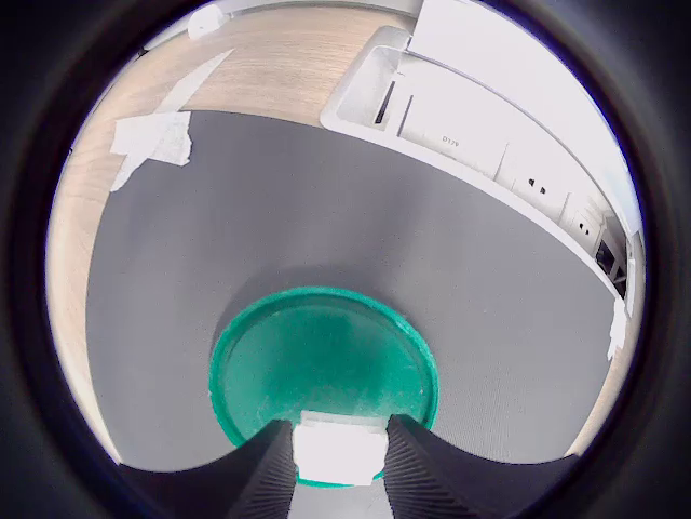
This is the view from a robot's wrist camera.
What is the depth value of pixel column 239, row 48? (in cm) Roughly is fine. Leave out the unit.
12
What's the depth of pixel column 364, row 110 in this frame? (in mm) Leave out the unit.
121
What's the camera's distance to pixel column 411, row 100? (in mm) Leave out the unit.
131
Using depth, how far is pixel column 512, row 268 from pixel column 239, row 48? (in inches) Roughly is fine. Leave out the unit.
8
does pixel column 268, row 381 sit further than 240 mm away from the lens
nope
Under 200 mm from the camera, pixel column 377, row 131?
yep
